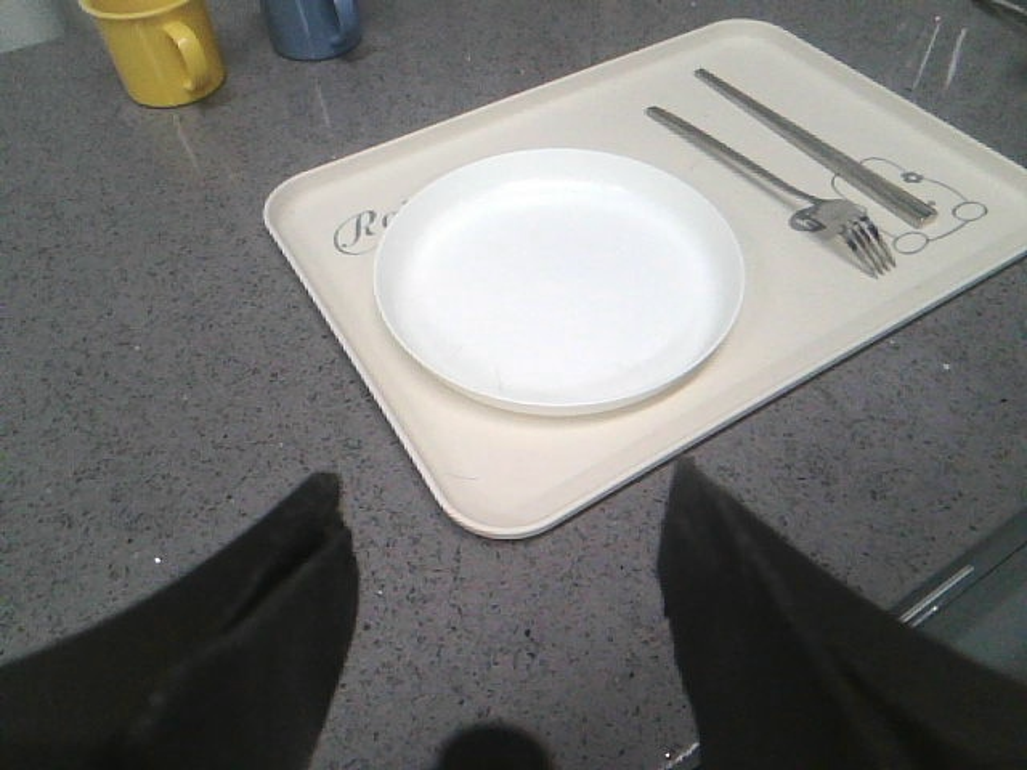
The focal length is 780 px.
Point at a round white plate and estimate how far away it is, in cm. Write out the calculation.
Position in the image: (562, 281)
Edge pixels: (374, 282), (742, 282)
Apparent span = 742 − 374 = 368 px
Physical span ≈ 18.0 cm
Depth = focal length × physical span / apparent span = 780 × 18.0 / 368 = 38.2 cm
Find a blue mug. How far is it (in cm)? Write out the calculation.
Position in the image: (308, 31)
Edge pixels: (268, 30), (360, 30)
Apparent span = 360 − 268 = 92 px
Physical span ≈ 6.4 cm
Depth = focal length × physical span / apparent span = 780 × 6.4 / 92 = 54.3 cm
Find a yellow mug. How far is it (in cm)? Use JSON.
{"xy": [162, 44], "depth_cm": 48.9}
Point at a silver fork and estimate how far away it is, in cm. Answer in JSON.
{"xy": [840, 217], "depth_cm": 42.6}
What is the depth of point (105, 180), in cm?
47.8
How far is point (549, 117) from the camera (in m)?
0.500
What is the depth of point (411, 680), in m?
0.280
